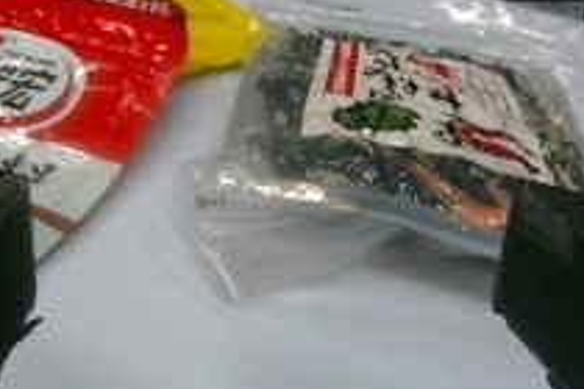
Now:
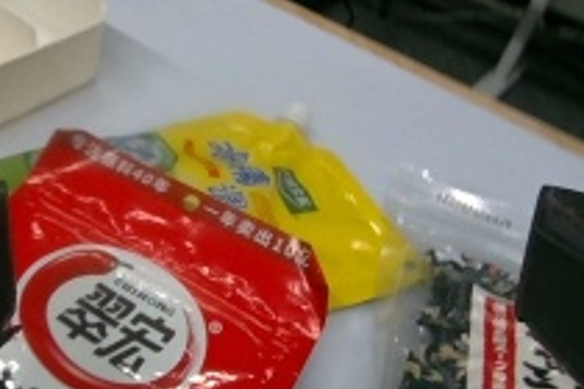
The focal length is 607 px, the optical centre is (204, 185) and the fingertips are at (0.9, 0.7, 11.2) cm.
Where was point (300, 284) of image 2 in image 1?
[166, 28]
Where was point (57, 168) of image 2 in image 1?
out of view
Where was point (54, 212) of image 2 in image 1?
out of view
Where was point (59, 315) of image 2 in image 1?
out of view
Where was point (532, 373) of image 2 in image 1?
[370, 70]
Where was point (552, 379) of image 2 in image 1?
[386, 71]
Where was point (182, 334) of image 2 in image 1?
[64, 77]
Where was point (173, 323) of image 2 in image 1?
[56, 71]
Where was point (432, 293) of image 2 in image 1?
[291, 45]
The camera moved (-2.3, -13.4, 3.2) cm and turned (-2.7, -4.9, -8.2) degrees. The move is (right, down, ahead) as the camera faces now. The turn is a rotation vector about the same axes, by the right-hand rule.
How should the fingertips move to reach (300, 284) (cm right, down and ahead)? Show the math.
Match in image 1: (166, 28)
Lens distortion: small
Corrected for the turn = (166, 28) rotated by (2.7, 4.9, 8.2) degrees = (243, -3)
Disparity in y = -3 - 284 = -287 px
Pixels from centre = -3 - 185 = -188 px
Depth = (focal length * move down - pixels from centre * move ahead) / disparity = (607 * (-13.4) - (-188) * 3.2) / (-287) = (-8133.8 - (-601.6)) / (-287) = -7532.2 / (-287) = 26.2 cm
Right of the camera = (x - centre x) * depth / focal length = (300 - 204) * 26.2 / 607 = 4.1 cm
Down from the camera = (y - centre y) * depth / focal length = (284 - 185) * 26.2 / 607 = 4.3 cm
Offset = (right, down, depth) - fingertips = (4.1, 4.3, 26.2) - (0.9, 0.7, 11.2) = (3.2, 3.6, 15.0) cm
Between the fingers? no
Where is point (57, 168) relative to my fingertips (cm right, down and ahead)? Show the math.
Match in image 1: out of view, so can't triangulate
Estimated depth ≈ 29.0 cm
Right of the camera = (x - centre x) * depth / focal length = (57 - 204) * 29.0 / 607 = -7.0 cm
Down from the camera = (y - centre y) * depth / focal length = (168 - 185) * 29.0 / 607 = -0.8 cm
Offset = (right, down, depth) - fingertips = (-7.0, -0.8, 29.0) - (0.9, 0.7, 11.2) = (-7.9, -1.5, 17.8) cm
Between the fingers? no
